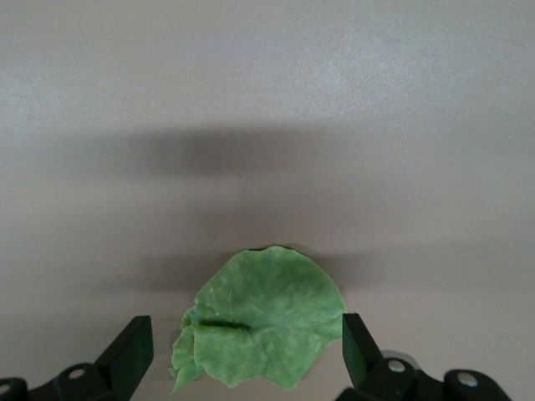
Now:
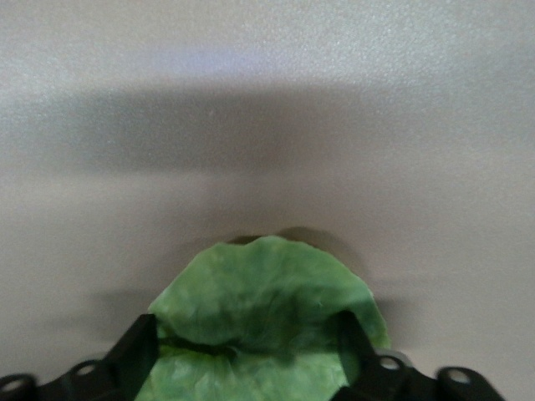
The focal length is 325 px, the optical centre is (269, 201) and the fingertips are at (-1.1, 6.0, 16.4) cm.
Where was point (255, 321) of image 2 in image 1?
[265, 303]
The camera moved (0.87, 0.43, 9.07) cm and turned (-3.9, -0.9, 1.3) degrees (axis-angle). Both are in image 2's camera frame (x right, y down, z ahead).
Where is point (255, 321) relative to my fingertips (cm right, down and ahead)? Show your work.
In image 1: (265, 303)
Lens distortion: small
Without the rotation = (265, 303) rotated by (3.9, 0.9, -1.3) degrees = (272, 279)
Shift in y = 279 − 321 = -42 px
Pixels from centre = 279 − 201 = 78 px
Depth = (focal length × move down − pixels from centre × move ahead) ÷ shift = (325 × 0.43 − 78 × 9.07) ÷ (-42) = (139.75 − 707.46) ÷ (-42) = -567.71 ÷ (-42) = 13.5 cm
Right of the camera = (x − centre x) × depth ÷ focal length = (255 − 269) × 13.5 ÷ 325 = -0.6 cm
Down from the camera = (y − centre y) × depth ÷ focal length = (321 − 201) × 13.5 ÷ 325 = 5.0 cm
Offset = (right, down, depth) − fingertips = (-0.6, 5.0, 13.5) − (-1.1, 6.0, 16.4) = (0.5, -1.0, -2.9) cm
Between the fingers? maybe
